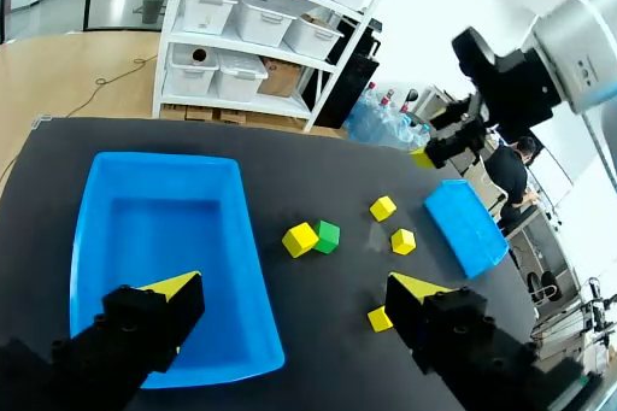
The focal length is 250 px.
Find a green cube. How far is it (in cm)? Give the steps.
Location: (328, 233)
Opposite edges: (326, 253), (327, 223)
Apparent size = √((327 - 326)² + (253 - 223)²) = 30 px
Real size ≈ 4.2 cm
Distance = focal length · real size / apparent size = 250 · 4.2 / 30 = 35.0 cm
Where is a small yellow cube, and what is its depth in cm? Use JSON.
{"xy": [404, 241], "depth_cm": 38.2}
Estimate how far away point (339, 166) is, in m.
0.492
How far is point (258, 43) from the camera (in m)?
1.287
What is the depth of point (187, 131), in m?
0.387
